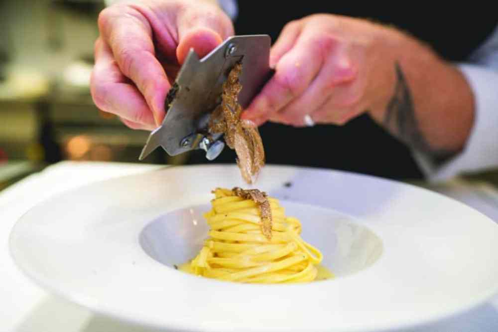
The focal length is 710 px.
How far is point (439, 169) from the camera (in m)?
0.652
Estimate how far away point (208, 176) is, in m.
0.538
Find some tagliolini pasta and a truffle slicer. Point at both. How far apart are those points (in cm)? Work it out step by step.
Tagliolini pasta: at (253, 243), depth ~ 44.5 cm
Truffle slicer: at (207, 94), depth ~ 40.7 cm
Offset across the image ~ 9.3 cm
Depth offset = 44.5 - 40.7 = 3.8 cm
Total distance = sqrt(offset across the image**2 + depth offset**2) = sqrt(9.3**2 + 3.8**2) = 10.0 cm
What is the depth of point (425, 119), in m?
0.646
